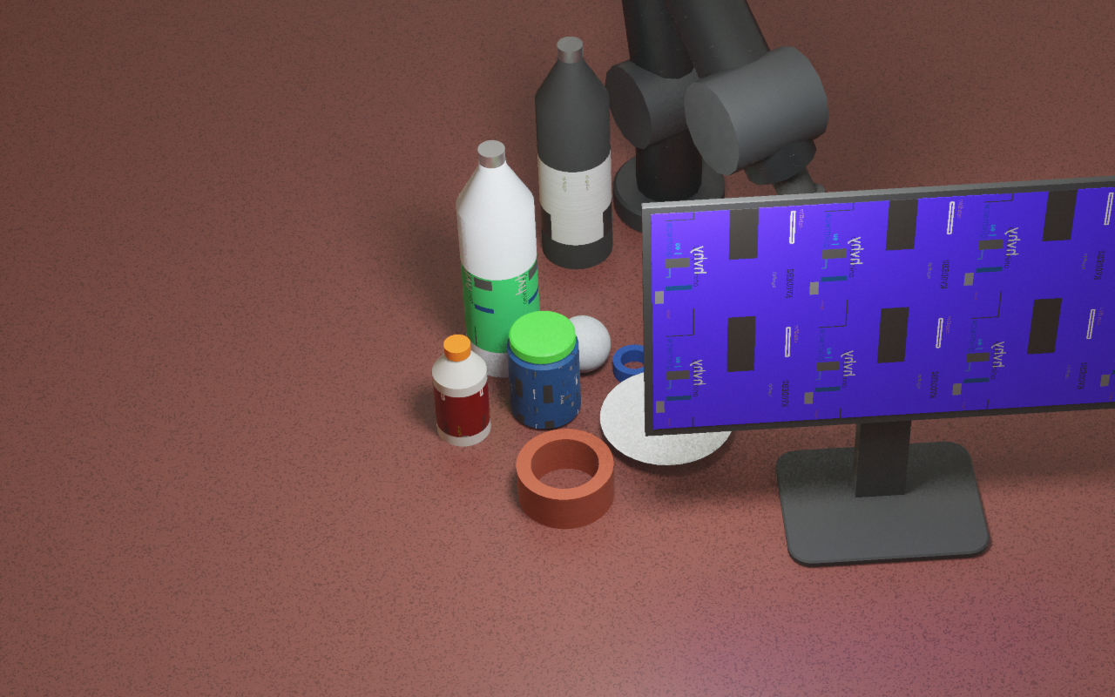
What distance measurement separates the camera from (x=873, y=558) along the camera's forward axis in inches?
106.97

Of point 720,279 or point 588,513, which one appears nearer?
point 720,279

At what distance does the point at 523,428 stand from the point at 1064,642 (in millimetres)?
662

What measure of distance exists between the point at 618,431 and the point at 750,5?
0.848 meters

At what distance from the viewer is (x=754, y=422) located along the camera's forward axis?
2676 mm

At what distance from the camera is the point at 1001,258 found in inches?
99.58

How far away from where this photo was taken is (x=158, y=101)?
11.000 feet

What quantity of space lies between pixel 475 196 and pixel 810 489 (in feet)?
1.625

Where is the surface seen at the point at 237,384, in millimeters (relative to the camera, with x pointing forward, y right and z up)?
(2958, -378, -43)

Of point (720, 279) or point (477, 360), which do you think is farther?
point (477, 360)

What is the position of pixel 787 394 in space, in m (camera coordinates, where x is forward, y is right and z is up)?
(2.649, 0.242, -0.048)

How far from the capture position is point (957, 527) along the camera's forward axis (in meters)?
2.744

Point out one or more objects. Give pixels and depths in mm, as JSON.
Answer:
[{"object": "jar", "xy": [543, 369], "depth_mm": 2814}]

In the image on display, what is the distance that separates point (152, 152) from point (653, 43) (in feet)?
2.365

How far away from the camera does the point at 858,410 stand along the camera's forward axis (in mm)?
2671

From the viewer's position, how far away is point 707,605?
8.823 ft

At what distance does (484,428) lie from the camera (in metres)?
2.869

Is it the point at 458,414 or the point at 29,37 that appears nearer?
the point at 458,414
